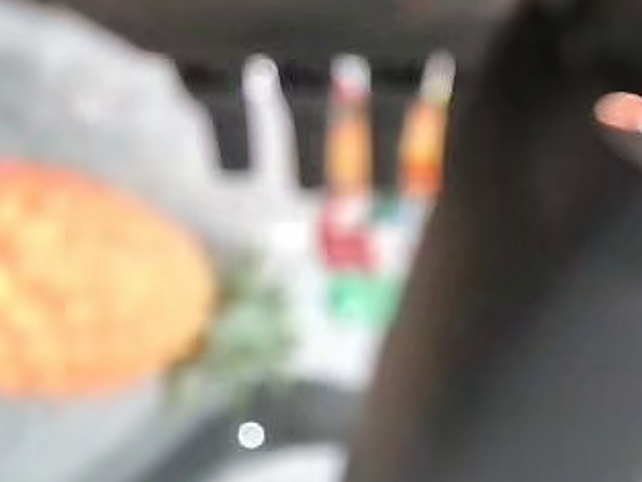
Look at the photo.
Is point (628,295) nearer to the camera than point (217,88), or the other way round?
Point (628,295) is the nearer one.
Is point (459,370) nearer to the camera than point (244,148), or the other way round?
Point (459,370) is the nearer one.
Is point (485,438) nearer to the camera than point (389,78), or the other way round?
Point (485,438) is the nearer one.
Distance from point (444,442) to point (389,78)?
I get 9.1 cm.
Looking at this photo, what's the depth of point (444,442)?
About 6.5 cm.
